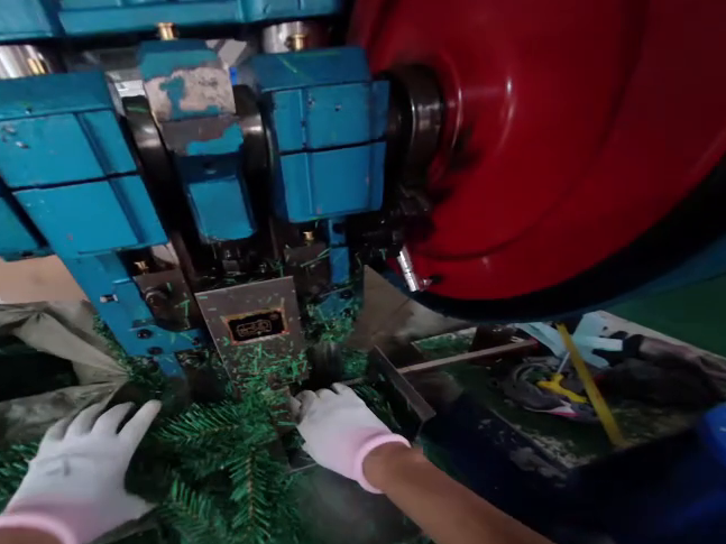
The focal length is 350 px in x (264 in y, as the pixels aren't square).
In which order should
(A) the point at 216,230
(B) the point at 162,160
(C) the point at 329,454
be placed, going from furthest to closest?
(C) the point at 329,454
(A) the point at 216,230
(B) the point at 162,160

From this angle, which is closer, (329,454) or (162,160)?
(162,160)

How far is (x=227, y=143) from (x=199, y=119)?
17mm

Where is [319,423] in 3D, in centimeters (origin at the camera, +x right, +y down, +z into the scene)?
(-4.3, 21.2, 34.9)

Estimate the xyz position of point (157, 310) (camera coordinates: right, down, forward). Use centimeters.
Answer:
(-16.5, 4.0, 25.5)

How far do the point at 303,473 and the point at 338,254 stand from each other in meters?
0.34

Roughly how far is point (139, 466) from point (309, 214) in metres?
0.36

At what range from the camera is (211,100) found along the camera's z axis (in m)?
0.16

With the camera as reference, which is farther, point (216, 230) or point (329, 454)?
point (329, 454)

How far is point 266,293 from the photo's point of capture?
24.0 centimetres

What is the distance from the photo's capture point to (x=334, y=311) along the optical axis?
0.31m

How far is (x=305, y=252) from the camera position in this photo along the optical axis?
0.29m

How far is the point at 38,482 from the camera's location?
8.12 inches

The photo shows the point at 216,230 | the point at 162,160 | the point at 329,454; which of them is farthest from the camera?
the point at 329,454

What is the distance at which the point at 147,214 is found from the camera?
17.0 centimetres

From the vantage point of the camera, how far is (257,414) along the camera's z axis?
13.27 inches

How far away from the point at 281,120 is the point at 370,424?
0.36 meters

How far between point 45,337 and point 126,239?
0.68 meters

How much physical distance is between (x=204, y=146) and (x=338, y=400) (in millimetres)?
361

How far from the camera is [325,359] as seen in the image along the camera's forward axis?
1.550ft

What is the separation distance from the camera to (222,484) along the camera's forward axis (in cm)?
34.0

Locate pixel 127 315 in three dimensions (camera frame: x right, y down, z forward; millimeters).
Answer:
(-185, 44, 244)
